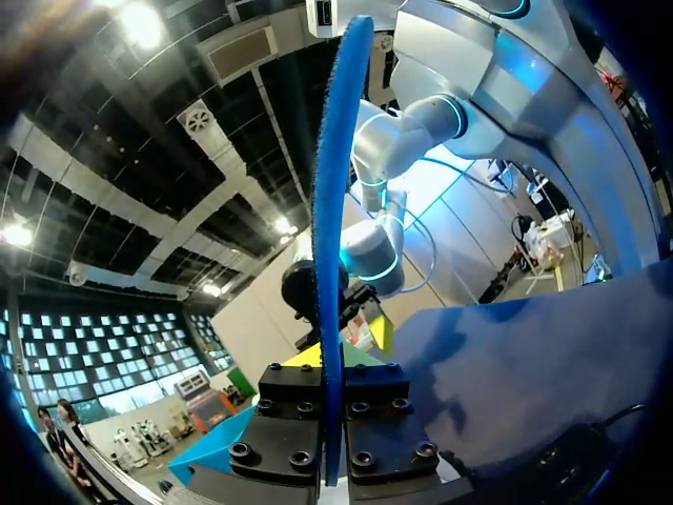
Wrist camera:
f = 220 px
distant one of the surface at column 167, row 273, the surface at column 155, row 202: the surface at column 167, row 273
more distant of the surface at column 446, row 116 / the surface at column 157, row 343: the surface at column 157, row 343
the surface at column 449, row 366 distance from viewpoint: 0.37 m
less depth (the surface at column 444, row 263 vs the surface at column 376, row 165): the surface at column 376, row 165
3D dist the surface at column 157, row 343 to the surface at column 155, row 202: 4.98 m
